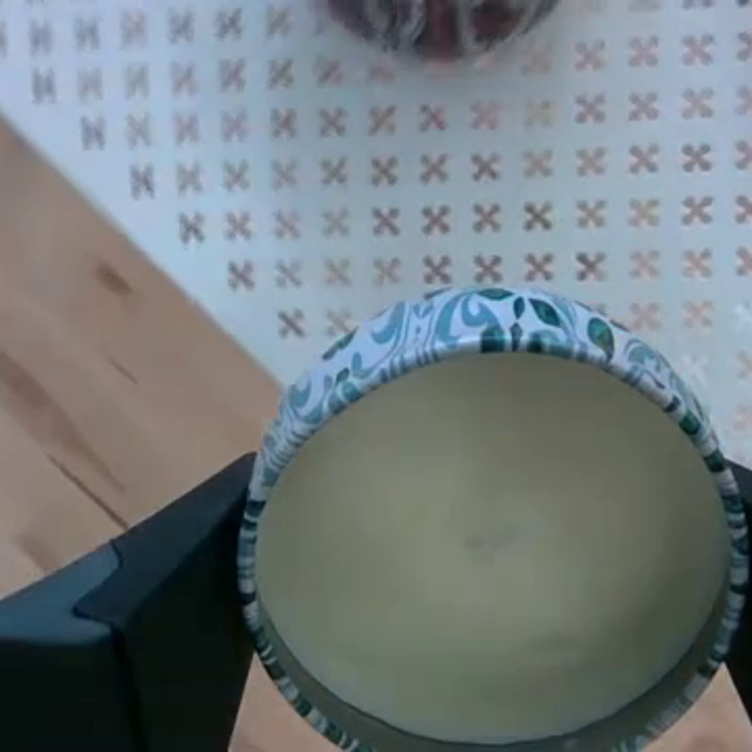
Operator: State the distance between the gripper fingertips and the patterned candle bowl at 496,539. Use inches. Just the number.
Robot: 0.8
